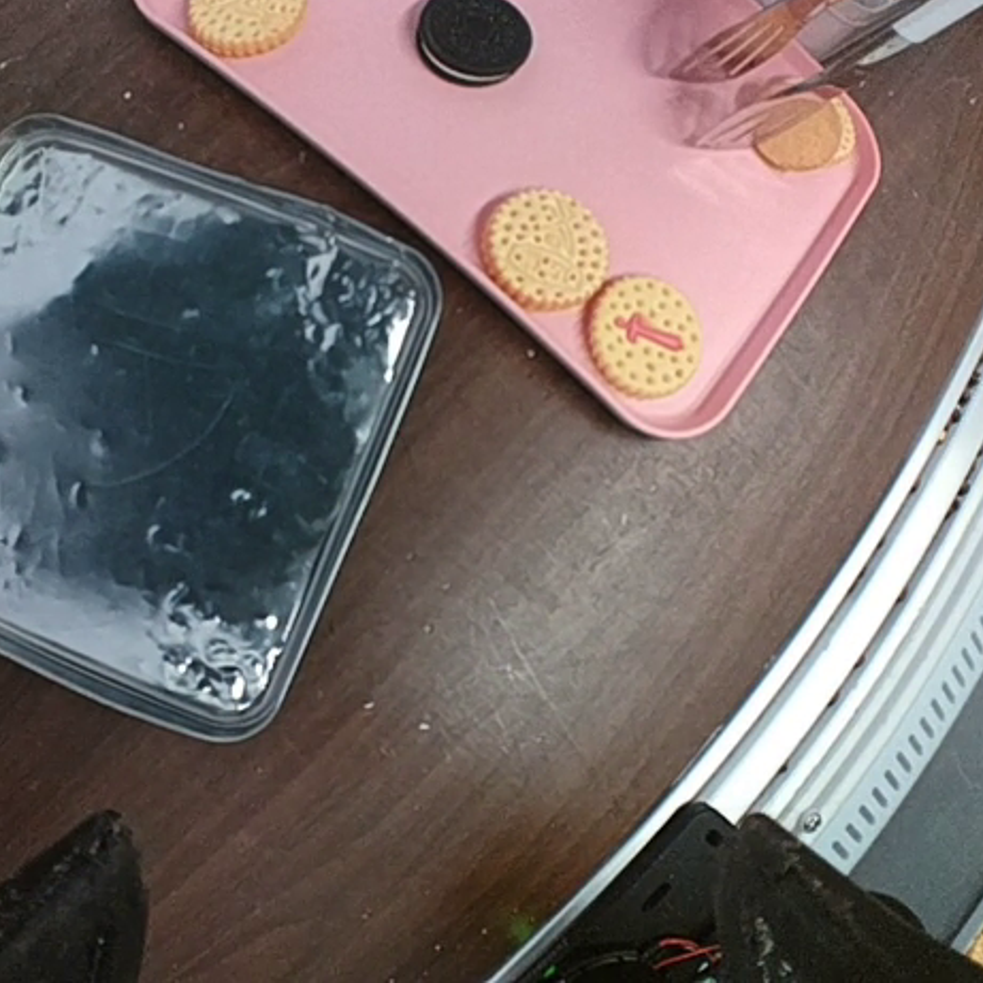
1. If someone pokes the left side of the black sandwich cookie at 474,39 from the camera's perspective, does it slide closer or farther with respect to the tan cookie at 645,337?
closer
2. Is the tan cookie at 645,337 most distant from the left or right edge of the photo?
left
